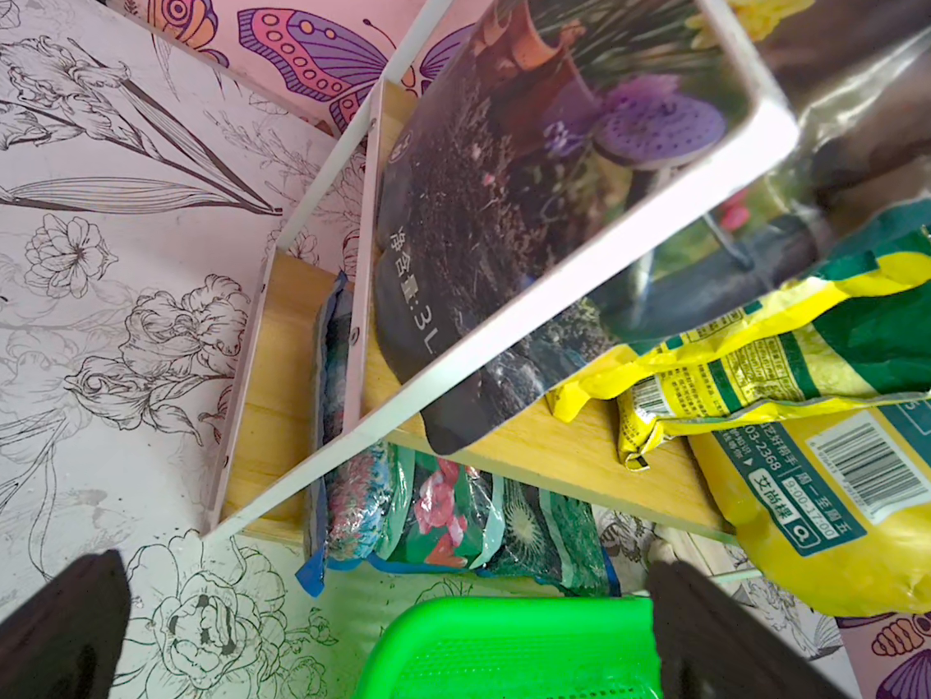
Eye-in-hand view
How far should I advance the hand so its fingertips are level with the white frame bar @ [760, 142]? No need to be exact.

40 mm

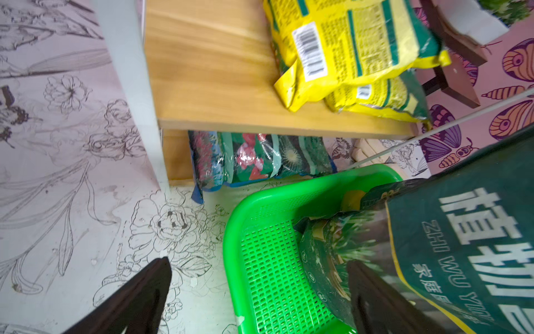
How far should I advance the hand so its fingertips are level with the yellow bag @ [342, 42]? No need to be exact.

107 mm

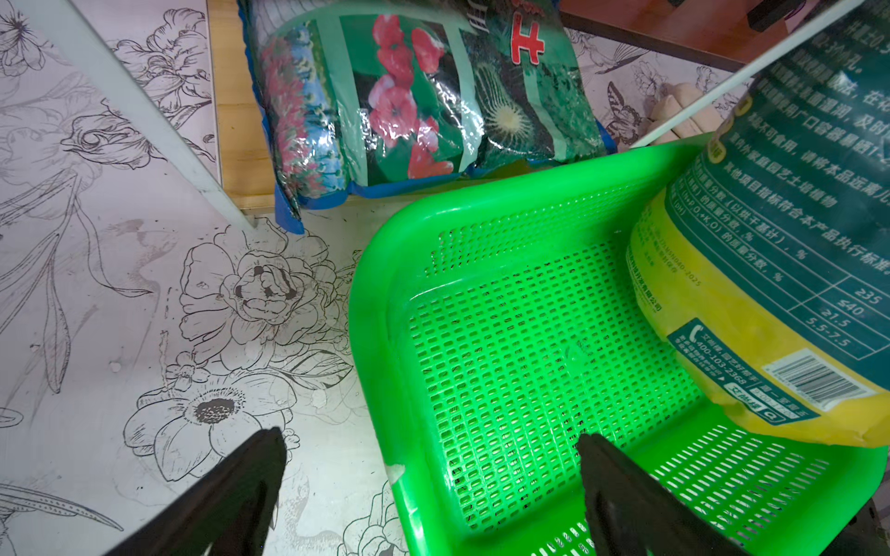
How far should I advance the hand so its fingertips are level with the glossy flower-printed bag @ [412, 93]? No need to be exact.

133 mm

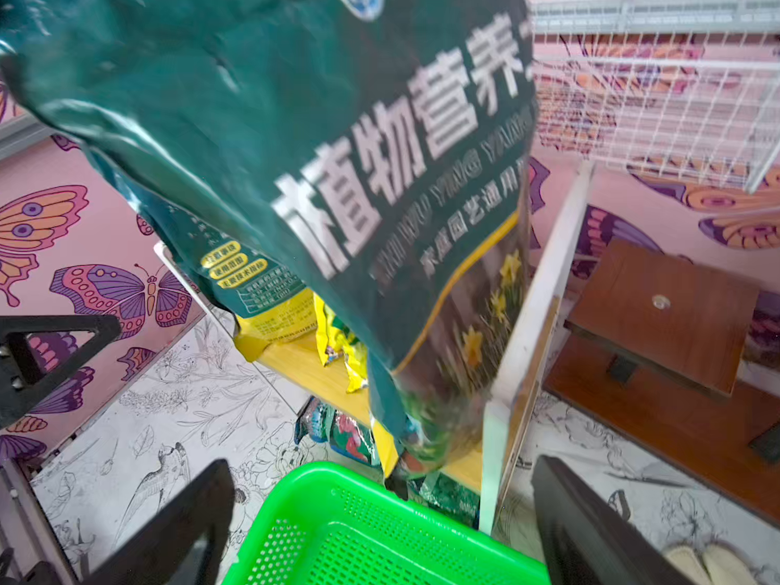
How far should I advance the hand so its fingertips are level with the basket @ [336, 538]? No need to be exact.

196 mm

